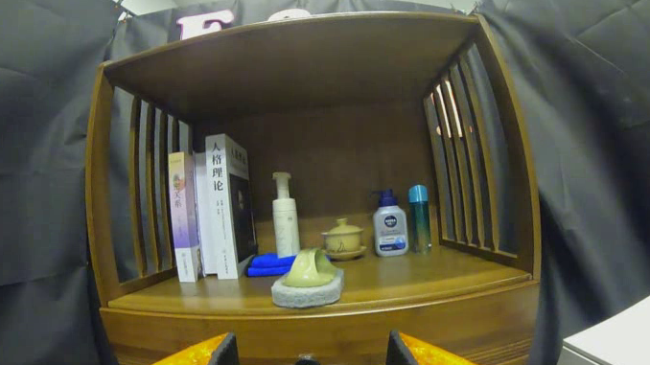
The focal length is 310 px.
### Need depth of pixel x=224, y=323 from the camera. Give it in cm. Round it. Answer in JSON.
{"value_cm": 29}

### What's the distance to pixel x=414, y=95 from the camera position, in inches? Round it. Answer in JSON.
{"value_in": 25}

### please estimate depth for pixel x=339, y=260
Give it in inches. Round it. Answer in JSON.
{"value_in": 22}

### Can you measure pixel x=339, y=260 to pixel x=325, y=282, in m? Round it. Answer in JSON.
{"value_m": 0.26}

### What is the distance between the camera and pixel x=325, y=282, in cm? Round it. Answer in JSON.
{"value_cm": 31}

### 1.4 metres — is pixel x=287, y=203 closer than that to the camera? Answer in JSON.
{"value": true}

